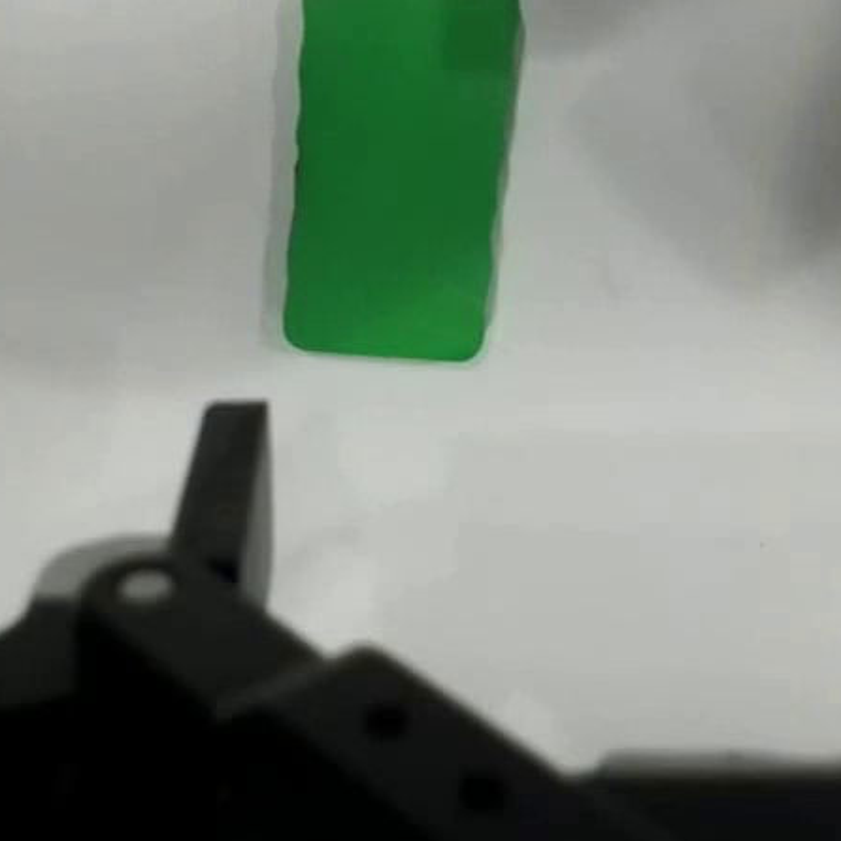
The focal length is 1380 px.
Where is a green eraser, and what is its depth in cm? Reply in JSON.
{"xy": [406, 25], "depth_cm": 35.1}
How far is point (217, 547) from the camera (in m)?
0.125
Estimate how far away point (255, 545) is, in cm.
13.5
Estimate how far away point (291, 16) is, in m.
0.366
